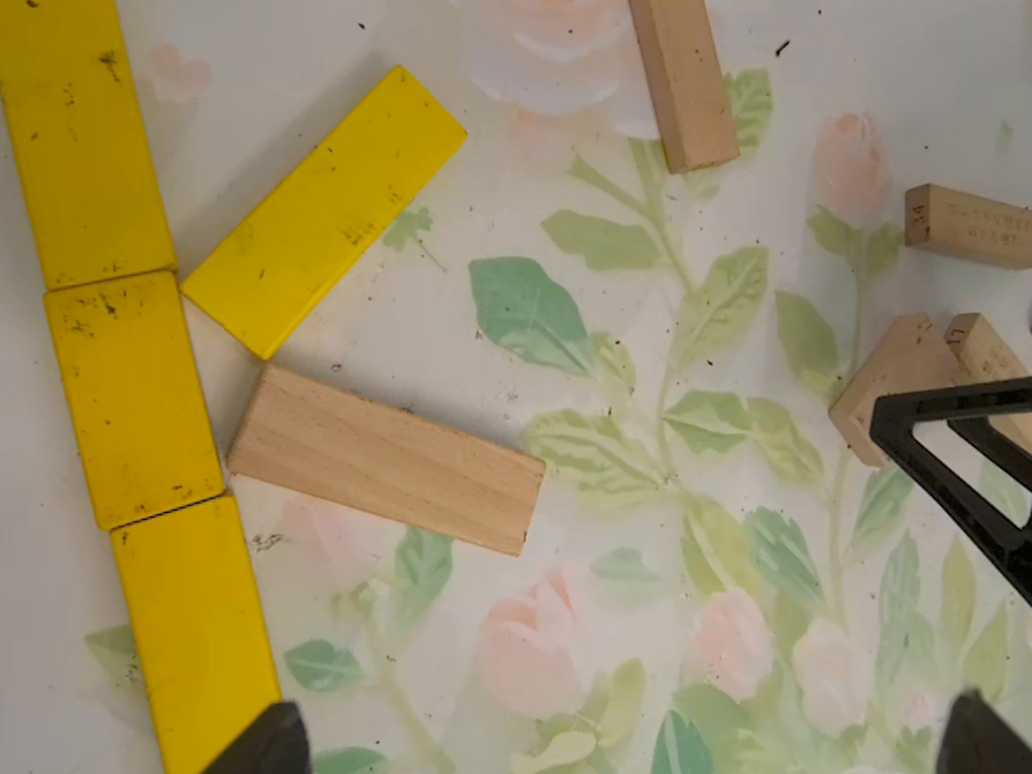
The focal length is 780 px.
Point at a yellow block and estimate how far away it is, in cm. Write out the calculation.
Location: (330, 208)
Edge pixels: (222, 324), (438, 104)
Apparent size = sqrt((438 - 222)**2 + (324 - 104)**2) = 308 px
True size ~ 8.8 cm
Distance = focal length * true size / apparent size = 780 * 8.8 / 308 = 22.3 cm
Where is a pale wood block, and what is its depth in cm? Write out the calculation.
Location: (330, 444)
Edge pixels: (245, 416), (534, 505)
Apparent size = sqrt((534 - 245)**2 + (505 - 416)**2) = 302 px
True size ~ 8.8 cm
Distance = focal length * true size / apparent size = 780 * 8.8 / 302 = 22.7 cm
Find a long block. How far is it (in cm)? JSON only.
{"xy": [114, 324], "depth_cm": 20.3}
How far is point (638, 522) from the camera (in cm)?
28.0
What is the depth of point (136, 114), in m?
0.211
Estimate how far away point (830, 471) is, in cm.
31.9
